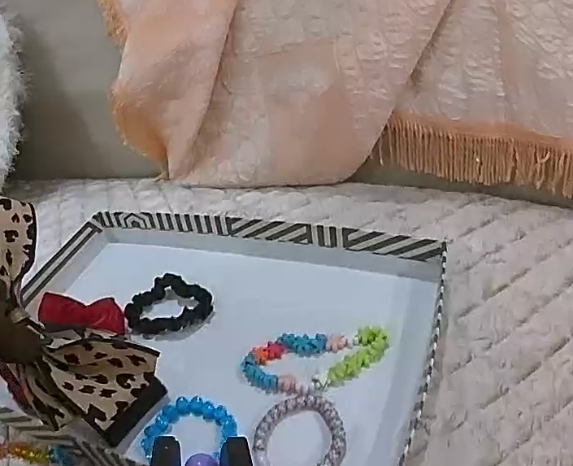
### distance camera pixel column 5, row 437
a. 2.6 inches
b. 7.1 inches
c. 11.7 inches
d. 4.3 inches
c

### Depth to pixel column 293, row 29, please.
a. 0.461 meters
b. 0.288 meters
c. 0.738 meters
a

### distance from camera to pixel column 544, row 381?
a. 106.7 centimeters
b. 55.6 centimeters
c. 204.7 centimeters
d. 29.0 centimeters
d

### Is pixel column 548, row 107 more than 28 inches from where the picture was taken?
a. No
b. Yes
a

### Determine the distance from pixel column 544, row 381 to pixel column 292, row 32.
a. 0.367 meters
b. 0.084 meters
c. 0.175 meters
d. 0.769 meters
a

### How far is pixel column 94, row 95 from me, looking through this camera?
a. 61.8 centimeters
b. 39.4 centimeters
a

